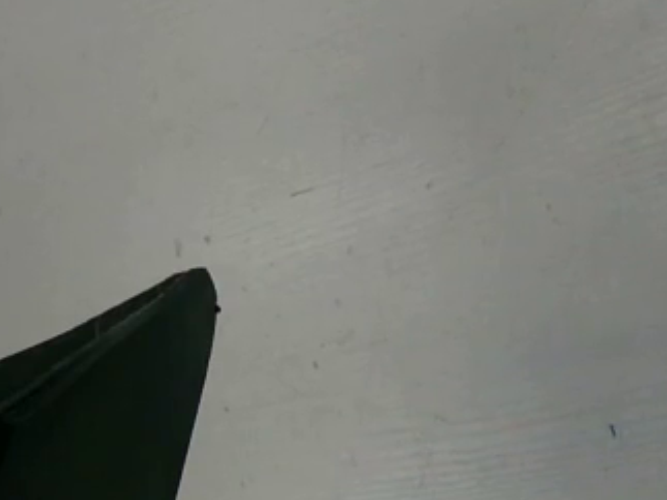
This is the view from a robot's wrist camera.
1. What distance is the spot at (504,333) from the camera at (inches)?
Somewhere near 10.9 inches.
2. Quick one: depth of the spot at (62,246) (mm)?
Its depth is about 374 millimeters.
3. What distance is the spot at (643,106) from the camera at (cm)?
The camera is 24.9 centimeters from the spot at (643,106).
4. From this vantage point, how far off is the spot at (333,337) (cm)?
Roughly 31.1 centimeters.
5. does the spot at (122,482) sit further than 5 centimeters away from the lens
Yep
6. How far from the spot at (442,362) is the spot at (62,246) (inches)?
~7.2 inches
